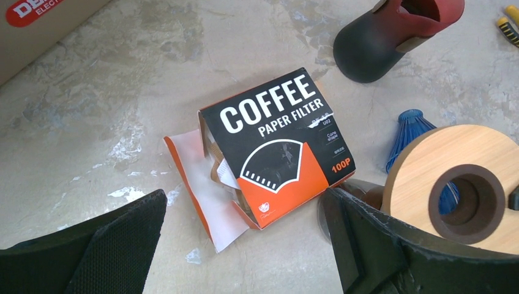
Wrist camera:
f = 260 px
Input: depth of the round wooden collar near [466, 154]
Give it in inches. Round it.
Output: approximately 8 inches
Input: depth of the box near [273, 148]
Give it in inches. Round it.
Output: approximately 11 inches
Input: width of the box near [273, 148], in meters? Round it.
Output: approximately 0.18 meters
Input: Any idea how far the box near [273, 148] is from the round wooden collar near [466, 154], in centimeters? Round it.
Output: approximately 16 centimeters
